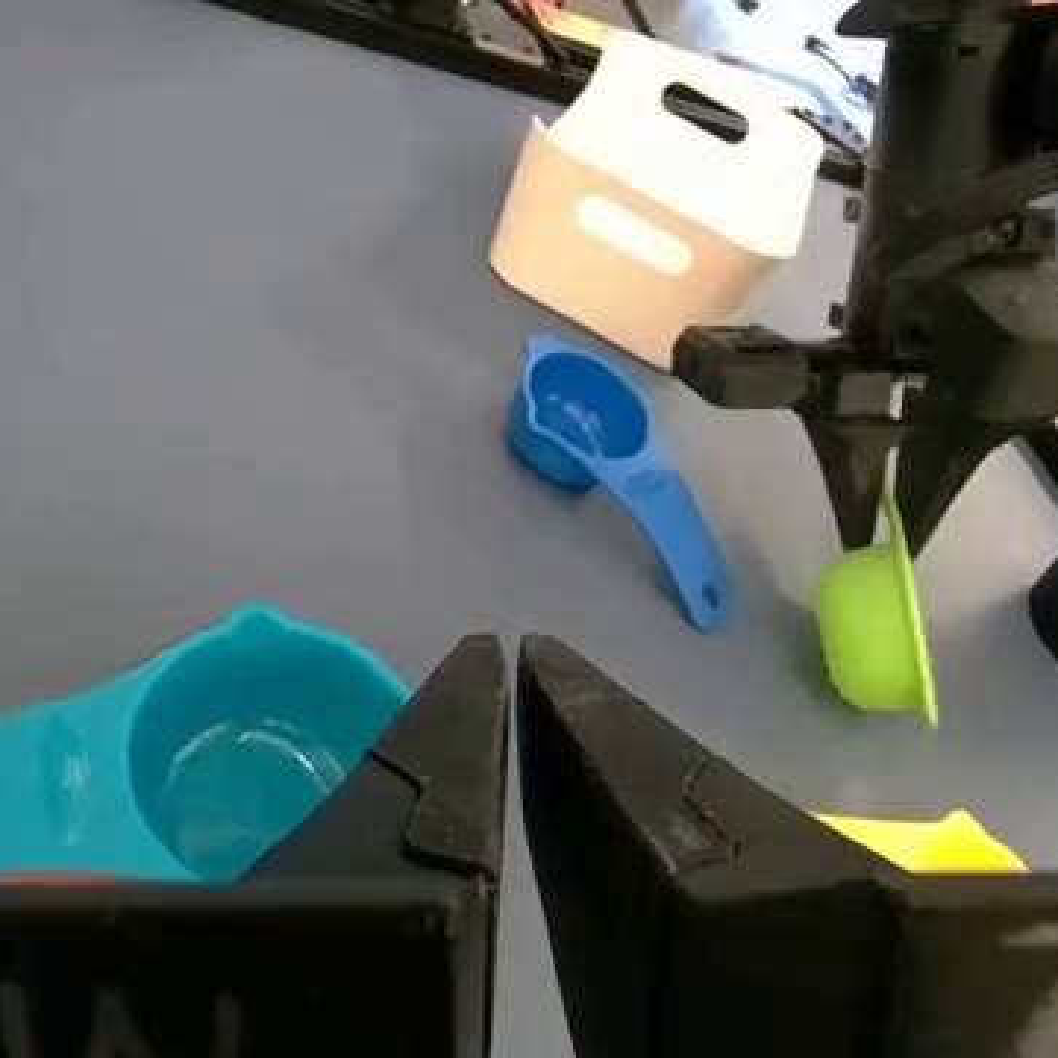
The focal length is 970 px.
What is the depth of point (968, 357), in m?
0.314
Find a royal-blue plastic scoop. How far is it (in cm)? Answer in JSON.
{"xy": [606, 442], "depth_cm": 41.1}
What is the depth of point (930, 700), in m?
0.348
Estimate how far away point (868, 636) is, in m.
0.356
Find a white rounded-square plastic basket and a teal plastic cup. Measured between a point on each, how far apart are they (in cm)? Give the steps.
White rounded-square plastic basket: pixel (648, 192), depth ≈ 42.7 cm
Teal plastic cup: pixel (195, 747), depth ≈ 24.1 cm
Offset in the image plane ≈ 25.5 cm
Depth offset = 42.7 - 24.1 = 18.6 cm
Straight-line distance = √(offset in the image plane² + depth offset²) = √(25.5² + 18.6²) = 31.6 cm
